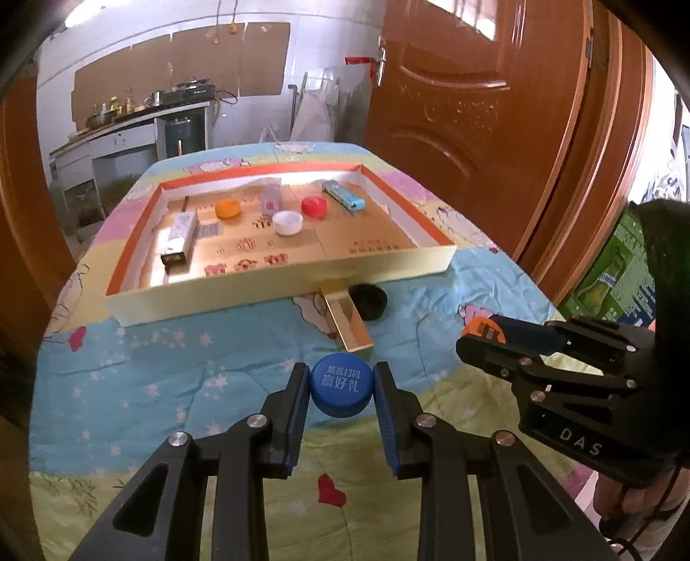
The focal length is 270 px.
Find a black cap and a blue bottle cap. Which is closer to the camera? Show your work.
Black cap: pixel (368, 300), depth: about 19.4 cm
Blue bottle cap: pixel (340, 388), depth: about 11.0 cm
Compare the depths: 11.0 < 19.4
Answer: blue bottle cap
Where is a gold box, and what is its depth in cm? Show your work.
Location: (347, 322)
Endpoints: (330, 330), (359, 315)
Size in the image = sqrt((359 - 330)^2 + (330 - 315)^2) = 33 px
Physical size: about 2.1 cm
Distance = focal length * physical size / size in the image = 270 * 2.1 / 33 = 17.2 cm
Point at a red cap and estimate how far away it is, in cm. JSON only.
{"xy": [314, 206], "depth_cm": 27.9}
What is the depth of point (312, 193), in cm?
33.2
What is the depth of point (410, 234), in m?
0.29
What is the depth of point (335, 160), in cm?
48.0
